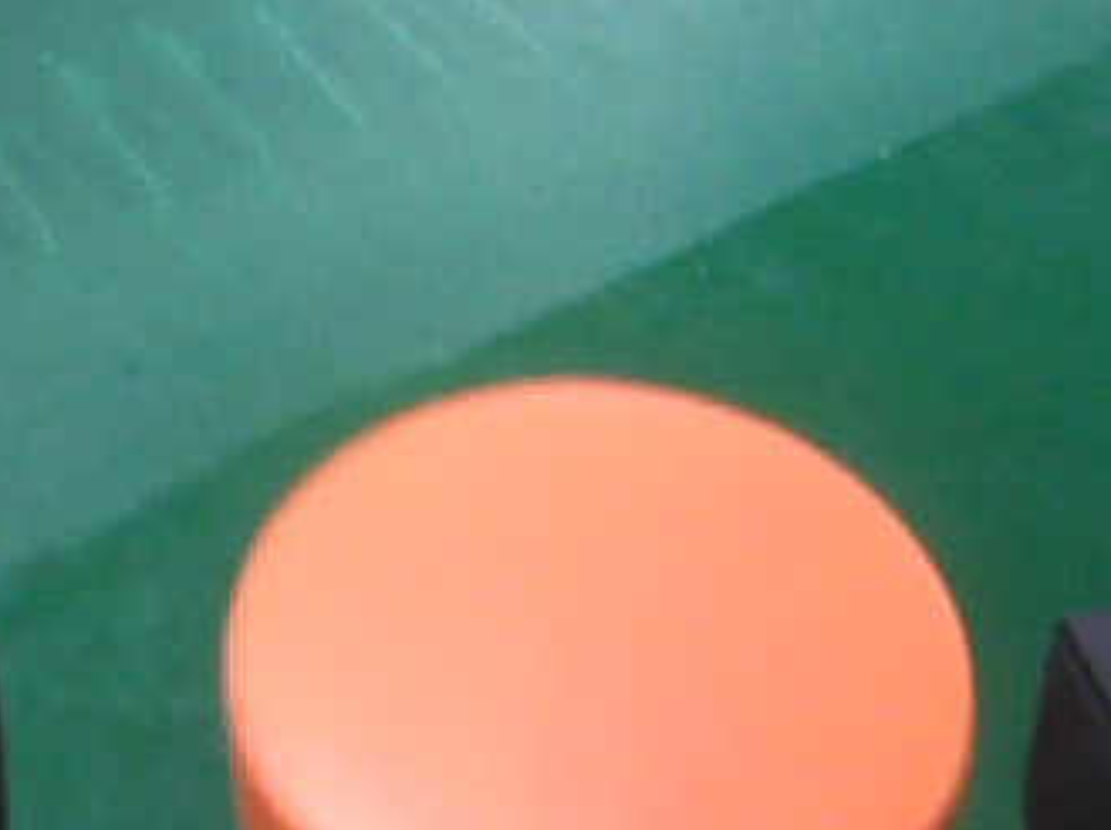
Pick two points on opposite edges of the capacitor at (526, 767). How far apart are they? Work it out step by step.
Real size ≈ 4.1 cm
Edges: (234, 767), (970, 767)
Apparent size = 970 − 234 = 736 px
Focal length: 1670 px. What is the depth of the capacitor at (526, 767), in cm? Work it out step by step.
Depth = focal length × real size ÷ apparent size = 1670 × 4.1 ÷ 736 = 9.3 cm
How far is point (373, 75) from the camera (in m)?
0.299
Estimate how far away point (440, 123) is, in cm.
28.8
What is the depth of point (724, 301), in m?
0.252
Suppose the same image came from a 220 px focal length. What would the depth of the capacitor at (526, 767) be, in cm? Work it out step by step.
Depth = focal length × real size ÷ apparent size = 220 × 4.1 ÷ 736 = 1.2 cm
